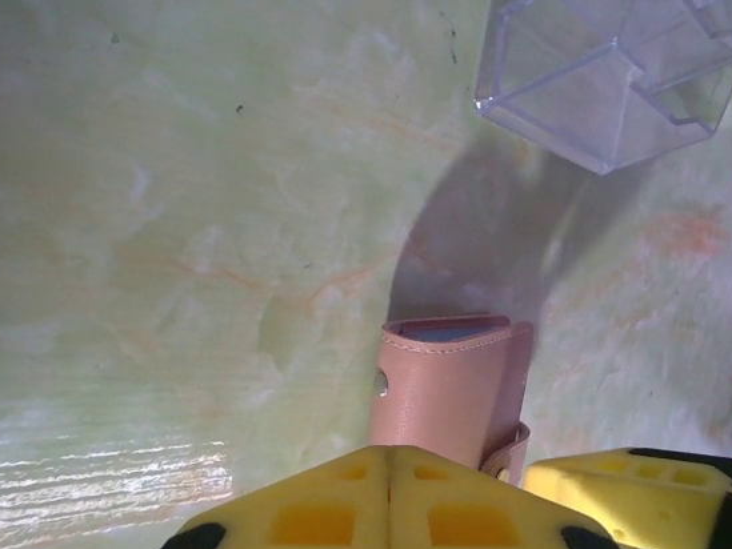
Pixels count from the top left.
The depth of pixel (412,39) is 15.4 cm.
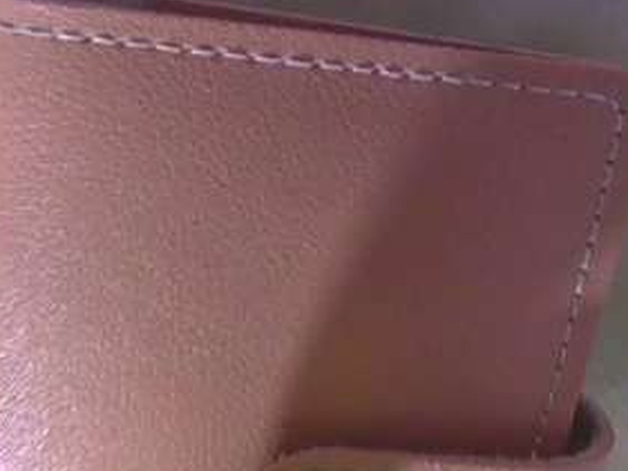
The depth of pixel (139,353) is 9.0 cm.
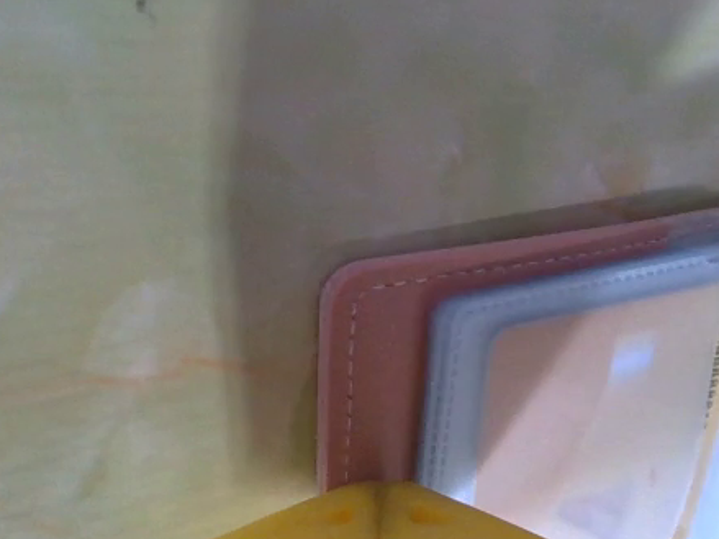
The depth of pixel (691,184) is 10.7 cm.
